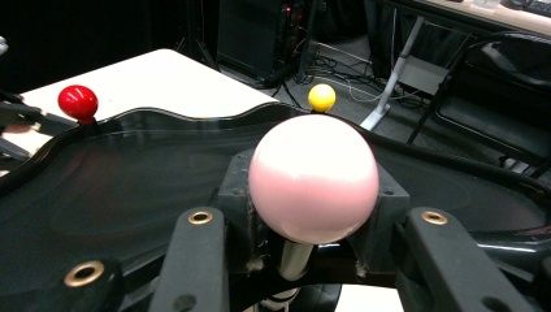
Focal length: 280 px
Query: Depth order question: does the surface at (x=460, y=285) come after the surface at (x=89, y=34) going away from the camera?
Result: No
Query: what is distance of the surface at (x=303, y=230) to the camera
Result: 7.1 centimetres
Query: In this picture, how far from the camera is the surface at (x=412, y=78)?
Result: 151.7 centimetres
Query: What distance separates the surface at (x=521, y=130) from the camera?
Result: 98.9 centimetres
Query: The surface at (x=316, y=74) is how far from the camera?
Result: 202.3 centimetres
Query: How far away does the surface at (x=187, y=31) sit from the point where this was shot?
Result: 146.2 centimetres
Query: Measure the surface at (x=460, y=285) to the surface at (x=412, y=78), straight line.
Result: 168.7 centimetres
